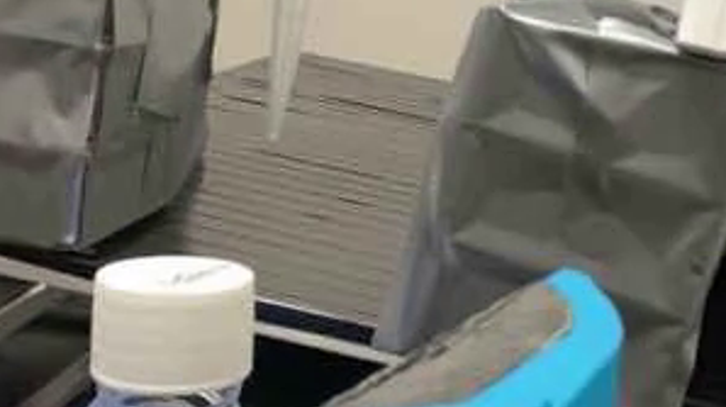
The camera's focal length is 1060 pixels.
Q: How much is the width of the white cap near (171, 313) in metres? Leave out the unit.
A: 0.039
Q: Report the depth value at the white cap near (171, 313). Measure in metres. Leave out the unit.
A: 0.262
